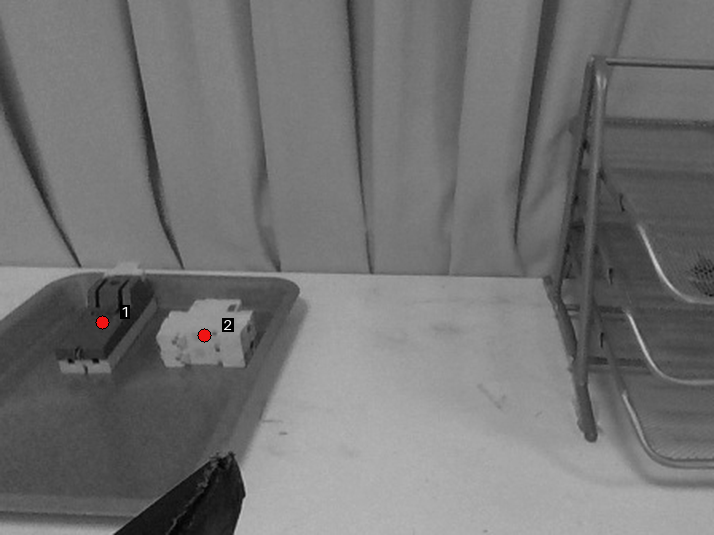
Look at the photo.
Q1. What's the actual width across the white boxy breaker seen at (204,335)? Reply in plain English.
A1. The width of the white boxy breaker seen at (204,335) is 8.5 cm.

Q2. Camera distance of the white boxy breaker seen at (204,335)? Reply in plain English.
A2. Looking through the camera, the white boxy breaker seen at (204,335) is about 56.8 cm away.

